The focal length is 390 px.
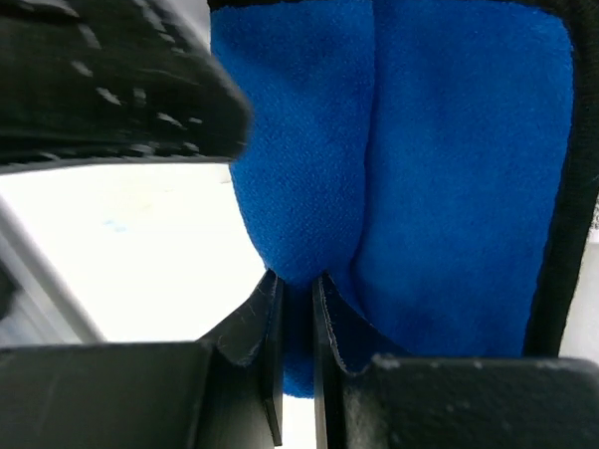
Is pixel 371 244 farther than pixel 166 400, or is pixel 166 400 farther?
pixel 371 244

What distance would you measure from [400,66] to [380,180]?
0.035 metres

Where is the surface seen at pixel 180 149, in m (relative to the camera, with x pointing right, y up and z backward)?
(-0.022, 0.014, -0.074)

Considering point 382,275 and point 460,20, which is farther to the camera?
point 382,275

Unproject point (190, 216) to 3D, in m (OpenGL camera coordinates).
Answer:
(-0.053, 0.004, -0.191)

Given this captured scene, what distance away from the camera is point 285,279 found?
0.126m

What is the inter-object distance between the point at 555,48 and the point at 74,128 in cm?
11.9

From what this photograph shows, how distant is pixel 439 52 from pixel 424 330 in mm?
90

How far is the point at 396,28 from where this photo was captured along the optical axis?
0.117 metres

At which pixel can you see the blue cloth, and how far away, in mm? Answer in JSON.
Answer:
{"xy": [424, 154], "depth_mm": 124}

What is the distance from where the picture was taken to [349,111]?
11.7 cm

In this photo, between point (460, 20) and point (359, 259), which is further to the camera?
point (359, 259)

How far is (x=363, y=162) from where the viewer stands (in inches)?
4.88

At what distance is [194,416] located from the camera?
0.030 metres

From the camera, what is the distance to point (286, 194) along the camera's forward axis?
0.388 ft

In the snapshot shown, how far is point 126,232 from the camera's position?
8.51 inches

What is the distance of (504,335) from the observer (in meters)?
0.129

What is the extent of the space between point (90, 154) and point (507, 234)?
0.116 m
